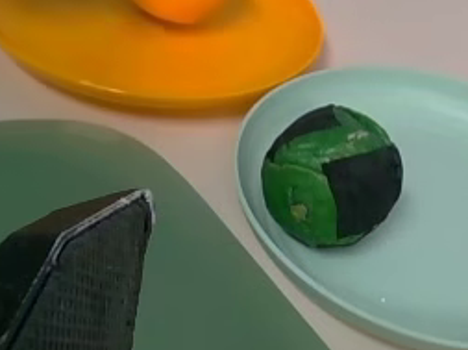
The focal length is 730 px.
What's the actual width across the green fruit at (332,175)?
Looks like 6.0 cm.
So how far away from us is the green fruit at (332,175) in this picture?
About 29.9 cm.
